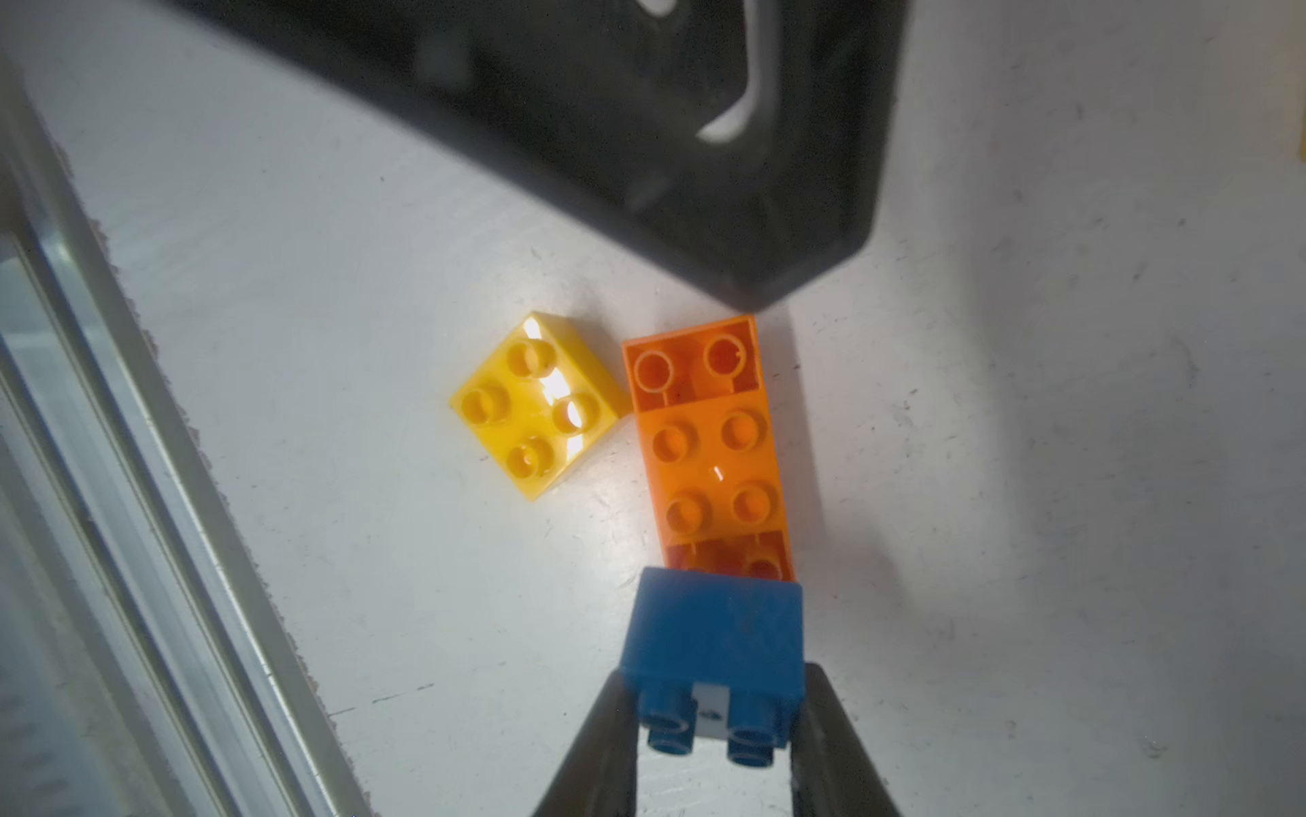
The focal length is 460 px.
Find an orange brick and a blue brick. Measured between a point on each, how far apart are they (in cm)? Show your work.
Orange brick: pixel (696, 370), depth ≈ 9.8 cm
Blue brick: pixel (714, 634), depth ≈ 8.1 cm
Difference across the image ≈ 4.6 cm
Depth difference = 9.8 - 8.1 = 1.7 cm
Total distance = √(difference across the image² + depth difference²) = √(4.6² + 1.7²) = 4.9 cm
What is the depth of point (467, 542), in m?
0.135
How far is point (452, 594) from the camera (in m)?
0.139
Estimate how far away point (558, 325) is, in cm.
11.3
